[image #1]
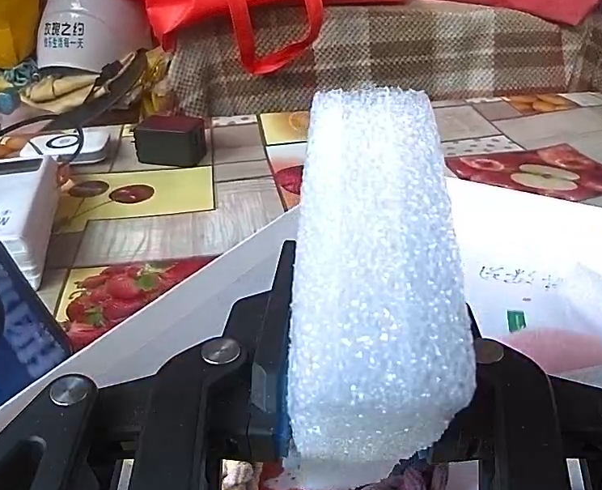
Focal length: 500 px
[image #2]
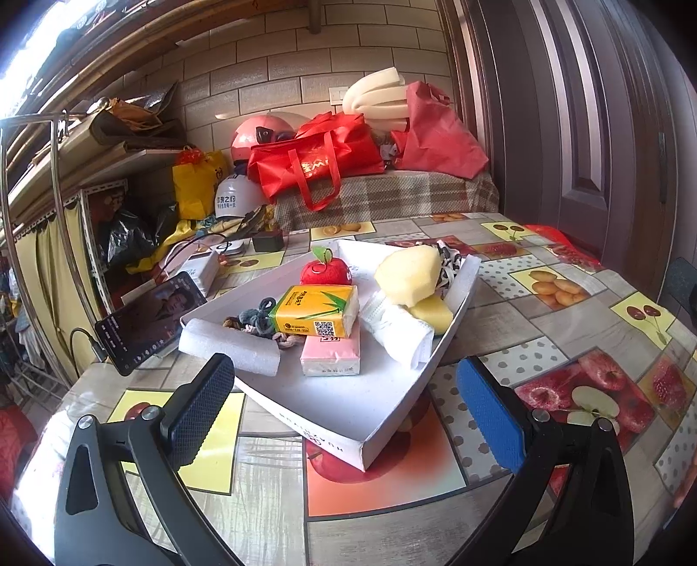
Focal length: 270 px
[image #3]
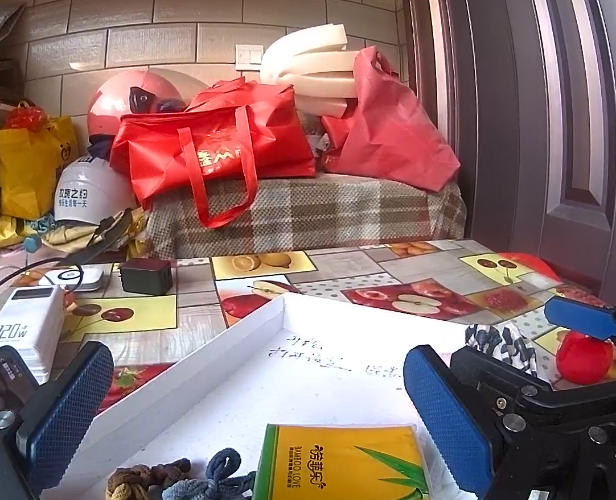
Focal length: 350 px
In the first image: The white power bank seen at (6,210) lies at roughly 30.0 cm from the camera.
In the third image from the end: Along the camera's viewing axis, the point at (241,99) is 69.4 cm out.
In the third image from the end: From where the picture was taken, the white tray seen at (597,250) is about 28.0 cm away.
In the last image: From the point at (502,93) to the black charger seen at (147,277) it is 95.2 cm.
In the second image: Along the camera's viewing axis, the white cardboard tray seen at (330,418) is 18.8 cm out.
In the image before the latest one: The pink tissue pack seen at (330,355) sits 21.6 cm from the camera.
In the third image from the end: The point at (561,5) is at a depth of 61.6 cm.
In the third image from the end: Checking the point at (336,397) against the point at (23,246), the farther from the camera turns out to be the point at (23,246).
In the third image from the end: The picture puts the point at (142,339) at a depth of 21.2 cm.
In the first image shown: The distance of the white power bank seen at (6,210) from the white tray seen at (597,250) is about 39.0 cm.
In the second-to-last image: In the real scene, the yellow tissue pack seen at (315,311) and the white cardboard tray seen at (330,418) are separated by 9.0 cm, point to point.
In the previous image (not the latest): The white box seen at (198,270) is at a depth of 41.6 cm.
